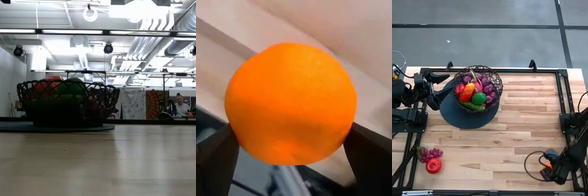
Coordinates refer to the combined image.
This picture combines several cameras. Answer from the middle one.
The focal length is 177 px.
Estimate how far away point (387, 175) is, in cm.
6.7
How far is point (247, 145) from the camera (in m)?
0.093
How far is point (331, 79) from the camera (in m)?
0.082
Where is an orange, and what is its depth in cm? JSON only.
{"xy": [291, 103], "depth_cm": 8.2}
